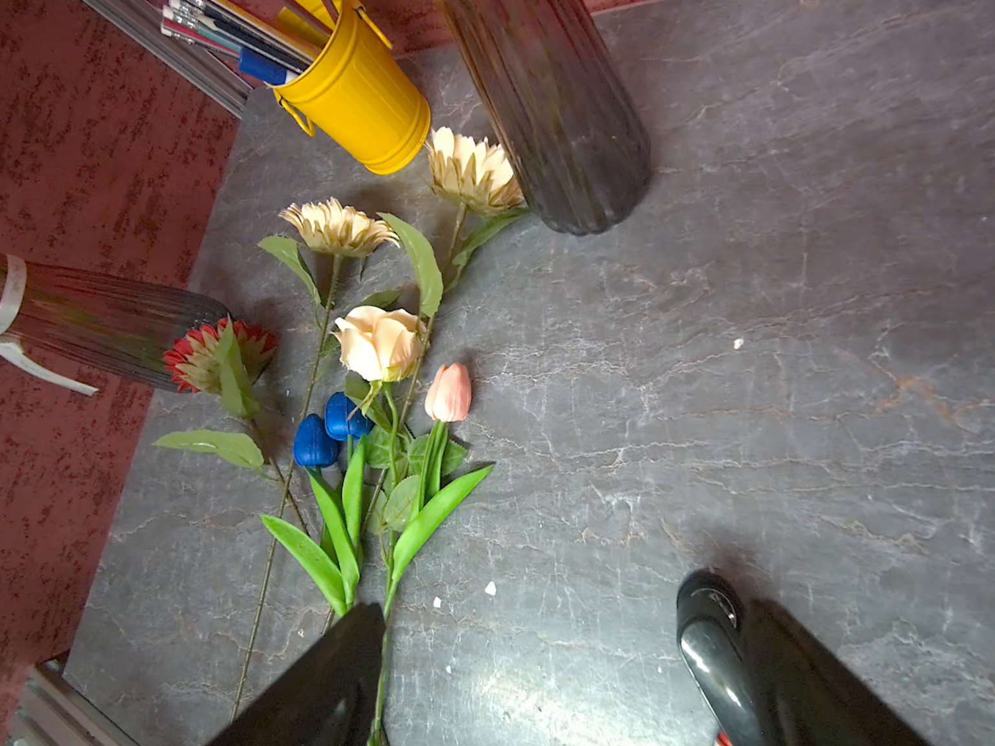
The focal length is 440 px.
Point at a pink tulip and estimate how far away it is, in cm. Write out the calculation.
Position in the image: (450, 391)
Edges: (443, 421), (457, 363)
Size in pixels = √((457 − 443)² + (421 − 363)²) = 60 px
True size ≈ 4.4 cm
Depth = focal length × true size ÷ size in pixels = 440 × 4.4 ÷ 60 = 32.3 cm
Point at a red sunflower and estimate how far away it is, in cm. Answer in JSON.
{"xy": [205, 355], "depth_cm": 42.0}
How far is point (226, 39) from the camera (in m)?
0.34
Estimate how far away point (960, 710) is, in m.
0.22
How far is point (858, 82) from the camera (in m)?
0.30
